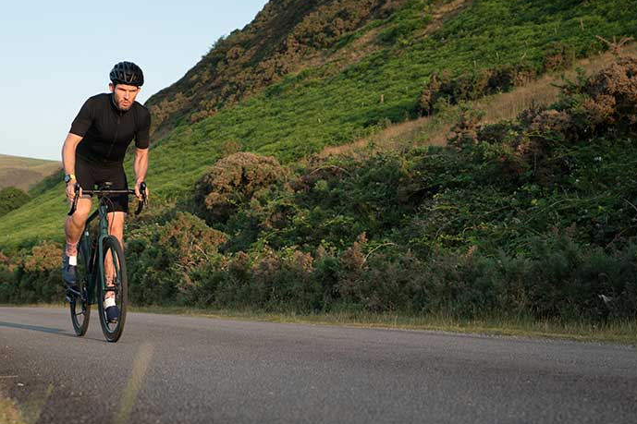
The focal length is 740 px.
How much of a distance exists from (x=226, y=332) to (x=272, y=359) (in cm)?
295

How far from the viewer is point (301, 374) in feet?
15.4

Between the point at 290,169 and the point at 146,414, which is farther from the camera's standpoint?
the point at 290,169

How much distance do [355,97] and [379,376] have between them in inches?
1466

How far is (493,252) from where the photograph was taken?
12.4 metres

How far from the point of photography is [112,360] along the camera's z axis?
211 inches

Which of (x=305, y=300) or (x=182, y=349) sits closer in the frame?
(x=182, y=349)

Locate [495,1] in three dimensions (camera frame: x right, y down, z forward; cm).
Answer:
(1028, -1243, 4474)

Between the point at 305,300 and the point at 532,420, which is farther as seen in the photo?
the point at 305,300

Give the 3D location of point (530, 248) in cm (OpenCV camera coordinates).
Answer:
(317, 54, 1167)

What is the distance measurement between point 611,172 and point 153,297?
39.5ft

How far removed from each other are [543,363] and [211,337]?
3344mm

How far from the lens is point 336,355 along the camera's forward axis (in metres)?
5.90

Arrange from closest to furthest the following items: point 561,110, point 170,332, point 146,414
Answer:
point 146,414 → point 170,332 → point 561,110

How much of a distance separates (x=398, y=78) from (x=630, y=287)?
32.5 m

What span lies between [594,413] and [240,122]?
4856cm

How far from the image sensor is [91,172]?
23.7 ft

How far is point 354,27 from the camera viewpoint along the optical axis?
59.3 m

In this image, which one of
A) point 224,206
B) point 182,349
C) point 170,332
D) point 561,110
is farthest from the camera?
point 224,206

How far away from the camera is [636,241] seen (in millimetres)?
10448

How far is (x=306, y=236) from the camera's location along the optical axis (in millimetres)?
17060

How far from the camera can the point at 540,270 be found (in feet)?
33.0

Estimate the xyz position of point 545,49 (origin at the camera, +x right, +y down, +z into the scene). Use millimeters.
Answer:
(9207, -6703, 31509)
